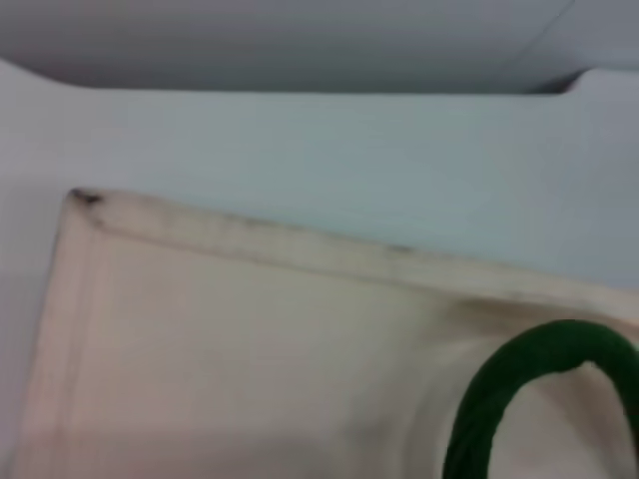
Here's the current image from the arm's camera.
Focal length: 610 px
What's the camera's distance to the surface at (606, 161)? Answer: 16.4 inches
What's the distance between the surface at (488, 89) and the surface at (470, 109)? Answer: 1.5 inches
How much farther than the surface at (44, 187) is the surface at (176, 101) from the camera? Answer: 1.7 inches
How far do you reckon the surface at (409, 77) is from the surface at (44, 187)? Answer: 9.0 inches
